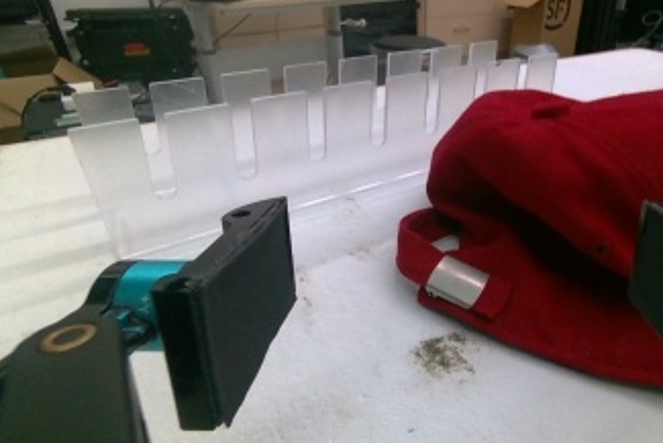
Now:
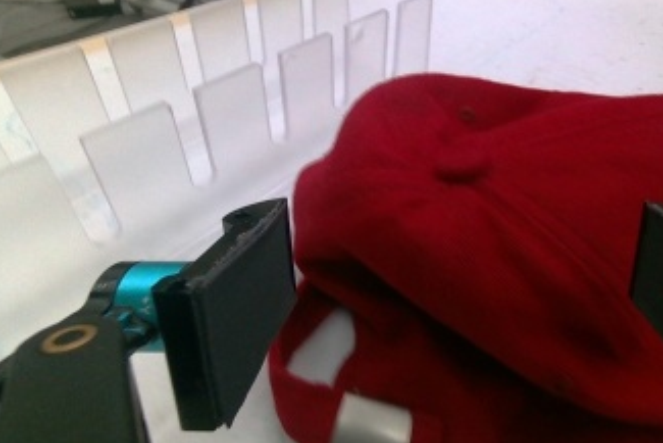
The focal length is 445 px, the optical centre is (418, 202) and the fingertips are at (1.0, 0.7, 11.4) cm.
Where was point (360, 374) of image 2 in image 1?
[458, 258]
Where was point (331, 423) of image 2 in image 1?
[433, 268]
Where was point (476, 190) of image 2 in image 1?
[555, 121]
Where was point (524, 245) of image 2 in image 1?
[582, 147]
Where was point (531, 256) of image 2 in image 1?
[586, 153]
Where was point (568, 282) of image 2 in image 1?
[612, 169]
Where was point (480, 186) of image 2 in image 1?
[559, 119]
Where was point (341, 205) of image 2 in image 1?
[466, 128]
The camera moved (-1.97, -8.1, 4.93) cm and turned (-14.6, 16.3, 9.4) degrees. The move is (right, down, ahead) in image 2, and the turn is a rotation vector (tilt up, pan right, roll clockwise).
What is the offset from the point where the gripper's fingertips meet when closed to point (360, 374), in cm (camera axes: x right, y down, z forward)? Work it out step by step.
Match in image 1: (458, 258)
Lens distortion: small
Corrected for the turn = (458, 258) rotated by (14.6, -16.3, -9.4) degrees = (329, 147)
Disparity in y = 147 - 374 = -227 px
Pixels from centre = 147 - 202 = -55 px
Depth = (focal length * move down - pixels from centre * move ahead) / disparity = (445 * (-8.1) - (-55) * 4.93) / (-227) = (-3604.5 - (-271.15)) / (-227) = -3333.35 / (-227) = 14.7 cm
Right of the camera = (x - centre x) * depth / focal length = (360 - 418) * 14.7 / 445 = -1.9 cm
Down from the camera = (y - centre y) * depth / focal length = (374 - 202) * 14.7 / 445 = 5.7 cm
From the fingertips = (right, down, depth) - fingertips = (-1.9, 5.7, 14.7) - (1.0, 0.7, 11.4) = (-2.9, 5.0, 3.3) cm
Would closing now pinch that exact spot? no
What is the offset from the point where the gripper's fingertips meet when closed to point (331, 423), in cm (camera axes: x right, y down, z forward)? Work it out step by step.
Match in image 1: (433, 268)
Lens distortion: small
Corrected for the turn = (433, 268) rotated by (14.6, -16.3, -9.4) degrees = (306, 161)
Disparity in y = 161 - 423 = -262 px
Pixels from centre = 161 - 202 = -41 px
Depth = (focal length * move down - pixels from centre * move ahead) / disparity = (445 * (-8.1) - (-41) * 4.93) / (-262) = (-3604.5 - (-202.13)) / (-262) = -3402.37 / (-262) = 13.0 cm
Right of the camera = (x - centre x) * depth / focal length = (331 - 418) * 13.0 / 445 = -2.5 cm
Down from the camera = (y - centre y) * depth / focal length = (423 - 202) * 13.0 / 445 = 6.5 cm
From the fingertips = (right, down, depth) - fingertips = (-2.5, 6.5, 13.0) - (1.0, 0.7, 11.4) = (-3.5, 5.8, 1.6) cm
Would closing now pinch that exact spot? no
